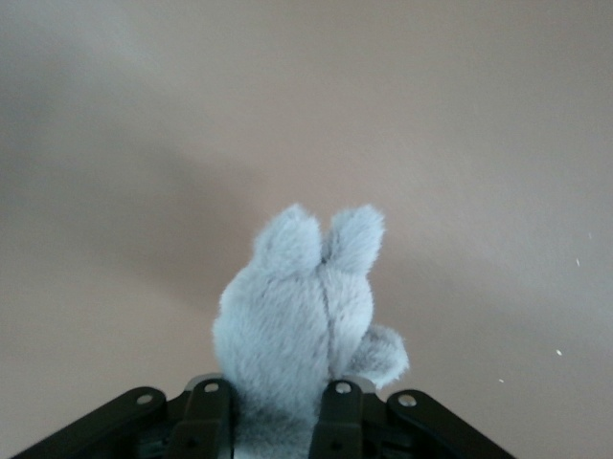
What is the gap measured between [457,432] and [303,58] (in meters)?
0.25

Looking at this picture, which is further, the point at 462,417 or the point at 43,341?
the point at 462,417

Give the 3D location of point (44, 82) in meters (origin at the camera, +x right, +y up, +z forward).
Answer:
(-0.182, 0.104, 0.253)

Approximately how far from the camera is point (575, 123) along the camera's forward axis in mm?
286

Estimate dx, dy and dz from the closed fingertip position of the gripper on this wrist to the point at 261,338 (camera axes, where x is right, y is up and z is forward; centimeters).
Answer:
(-0.5, 2.9, -4.8)

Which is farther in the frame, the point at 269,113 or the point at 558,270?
the point at 558,270

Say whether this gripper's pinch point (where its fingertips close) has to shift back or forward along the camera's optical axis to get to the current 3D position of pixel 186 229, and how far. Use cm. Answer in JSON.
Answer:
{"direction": "forward", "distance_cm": 11.6}

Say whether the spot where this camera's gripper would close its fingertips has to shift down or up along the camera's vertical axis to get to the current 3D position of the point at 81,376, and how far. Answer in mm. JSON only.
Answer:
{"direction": "down", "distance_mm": 54}

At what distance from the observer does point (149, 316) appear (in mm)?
292

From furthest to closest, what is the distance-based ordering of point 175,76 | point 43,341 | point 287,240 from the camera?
1. point 43,341
2. point 175,76
3. point 287,240

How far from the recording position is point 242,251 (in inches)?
11.30

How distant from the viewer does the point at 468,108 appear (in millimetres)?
277

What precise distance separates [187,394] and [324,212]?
0.604 ft

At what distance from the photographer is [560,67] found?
0.28 metres

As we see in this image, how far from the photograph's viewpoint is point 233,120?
0.27 meters

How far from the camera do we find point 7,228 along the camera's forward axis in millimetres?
270

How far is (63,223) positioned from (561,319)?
1.355ft

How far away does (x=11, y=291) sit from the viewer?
280 millimetres

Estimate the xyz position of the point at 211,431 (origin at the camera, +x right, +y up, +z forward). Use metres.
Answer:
(-0.025, -0.050, 0.092)

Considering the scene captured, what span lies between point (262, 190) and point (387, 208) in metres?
0.10

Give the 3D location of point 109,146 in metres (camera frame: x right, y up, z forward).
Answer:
(-0.143, 0.062, 0.264)

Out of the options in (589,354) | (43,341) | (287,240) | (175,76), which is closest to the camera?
(287,240)

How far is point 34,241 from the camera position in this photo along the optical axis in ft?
0.90

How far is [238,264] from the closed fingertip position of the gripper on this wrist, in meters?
0.14

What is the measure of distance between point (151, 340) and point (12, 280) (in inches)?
4.39

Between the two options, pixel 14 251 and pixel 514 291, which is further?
pixel 514 291

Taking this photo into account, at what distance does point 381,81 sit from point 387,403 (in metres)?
0.23
